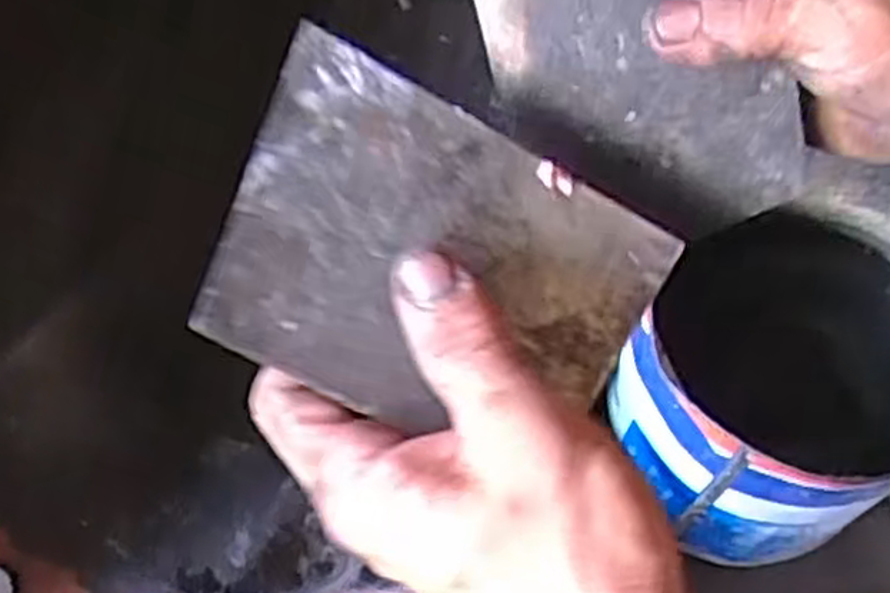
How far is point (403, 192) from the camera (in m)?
0.274
